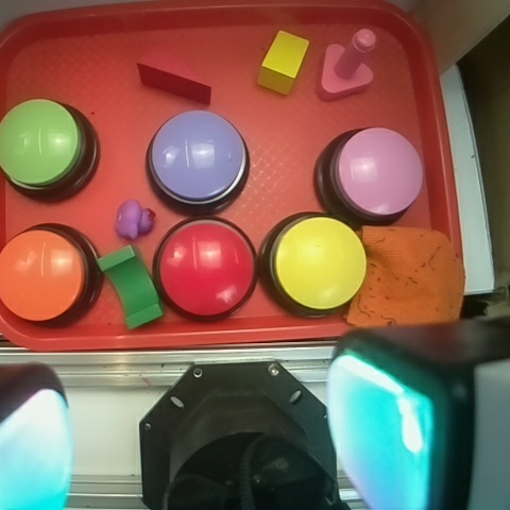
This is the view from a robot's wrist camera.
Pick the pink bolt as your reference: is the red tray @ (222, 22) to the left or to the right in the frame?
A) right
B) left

B

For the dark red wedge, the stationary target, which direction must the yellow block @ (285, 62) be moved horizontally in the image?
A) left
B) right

A

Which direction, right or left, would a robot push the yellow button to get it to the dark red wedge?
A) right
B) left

B

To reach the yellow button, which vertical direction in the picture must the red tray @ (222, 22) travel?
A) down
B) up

A

